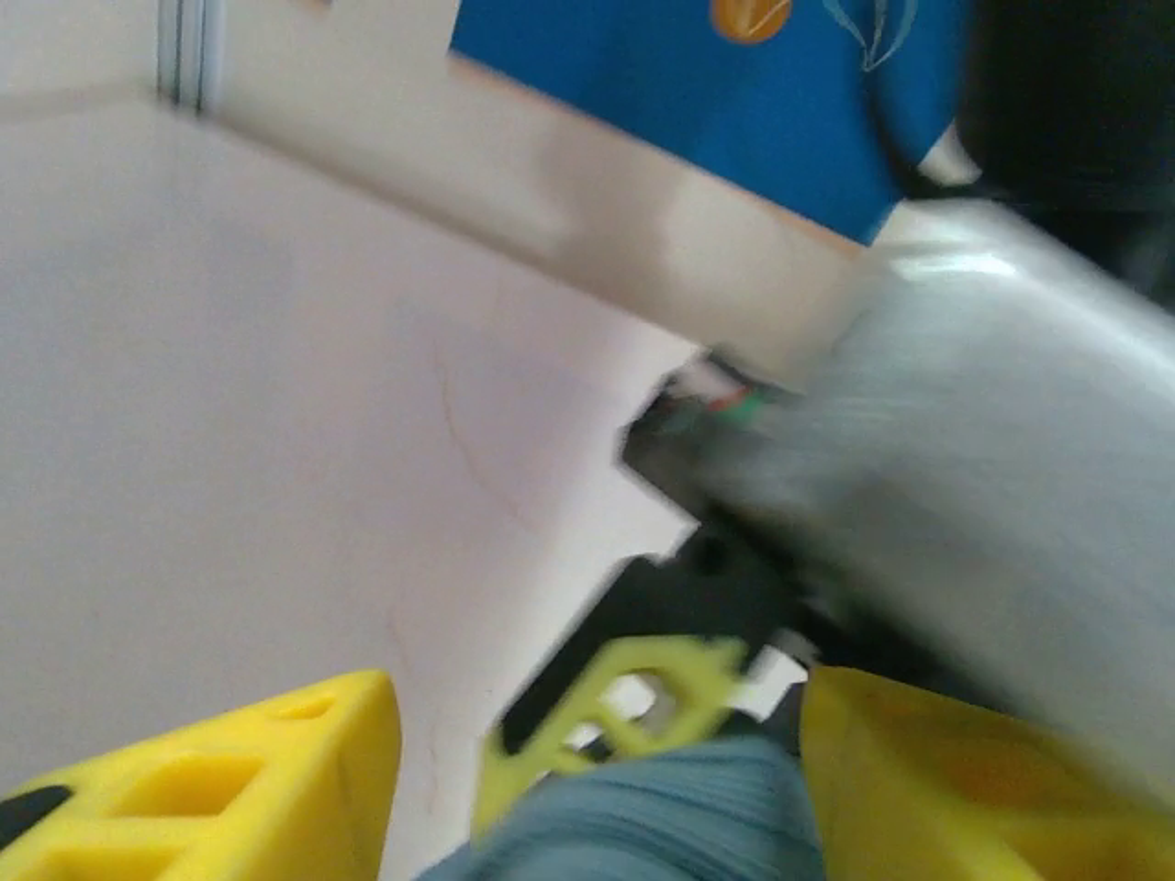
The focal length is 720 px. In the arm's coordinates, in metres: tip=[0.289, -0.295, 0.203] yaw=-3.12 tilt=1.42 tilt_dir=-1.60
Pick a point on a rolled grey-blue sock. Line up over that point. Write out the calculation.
Rolled grey-blue sock: pixel (643, 817)
Spot straight below the gripper: (555, 781)
Error right in the picture ≈ 0.007 m
Error up in the picture ≈ -0.012 m
Picture right, in the arm's axes = (cos(yaw), sin(yaw)) = (cos(-3.12), sin(-3.12)) = (-1.000, -0.022)
Picture up, in the arm's axes = (-sin(yaw), cos(yaw)) = (0.022, -1.000)
Move = error right * picture right + error up * picture up = 0.007 * (-1.000, -0.022) + (-0.012) * (0.022, -1.000) = (-0.007, 0.012) m
Goal = tip + move = (0.289, -0.295) + (-0.007, 0.012) = (0.282, -0.283) m
Length of the move = sqrt((-0.007)^2 + 0.012^2) = 0.014 m
Lined up to begin with (within 0.02 m)? 0.014 < 0.02, so yes
